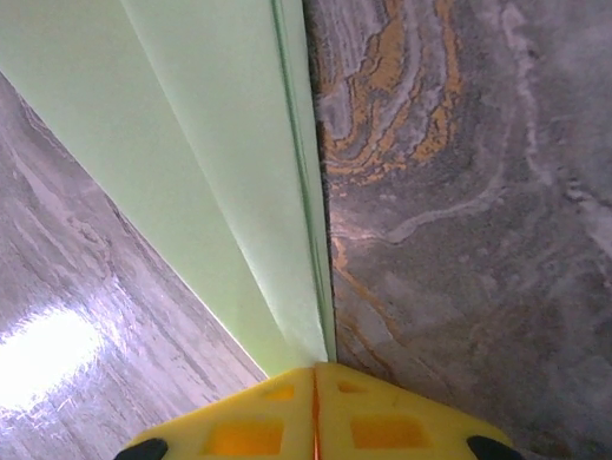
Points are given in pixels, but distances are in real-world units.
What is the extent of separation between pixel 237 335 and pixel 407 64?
7.0 cm

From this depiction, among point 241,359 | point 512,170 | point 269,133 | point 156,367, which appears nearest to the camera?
point 512,170

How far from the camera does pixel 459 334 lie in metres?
0.074

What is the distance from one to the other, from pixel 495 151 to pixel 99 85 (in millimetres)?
87

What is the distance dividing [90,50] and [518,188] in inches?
3.67

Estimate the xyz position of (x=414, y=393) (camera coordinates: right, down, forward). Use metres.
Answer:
(0.019, 0.029, 0.083)

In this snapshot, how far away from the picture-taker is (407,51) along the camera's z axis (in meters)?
0.063

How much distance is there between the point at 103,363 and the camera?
0.485 feet

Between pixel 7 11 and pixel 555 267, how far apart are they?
0.442 ft

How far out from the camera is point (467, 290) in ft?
0.232

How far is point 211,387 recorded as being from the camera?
118mm

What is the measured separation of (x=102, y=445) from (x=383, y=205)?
0.153 m

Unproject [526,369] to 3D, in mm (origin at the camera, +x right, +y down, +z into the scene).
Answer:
(33, 21, 70)

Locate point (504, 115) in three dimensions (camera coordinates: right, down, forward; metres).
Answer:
(0.026, -0.015, 0.059)

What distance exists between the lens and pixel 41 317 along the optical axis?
0.533 feet

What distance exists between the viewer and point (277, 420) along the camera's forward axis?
0.234 feet

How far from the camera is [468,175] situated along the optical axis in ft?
0.212

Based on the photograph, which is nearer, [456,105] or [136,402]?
[456,105]

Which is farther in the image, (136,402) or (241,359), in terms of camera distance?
(136,402)

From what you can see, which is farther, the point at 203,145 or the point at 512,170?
the point at 203,145

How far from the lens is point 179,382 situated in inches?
4.96

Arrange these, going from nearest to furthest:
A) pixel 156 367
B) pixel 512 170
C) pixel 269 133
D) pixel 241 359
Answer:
pixel 512 170
pixel 269 133
pixel 241 359
pixel 156 367
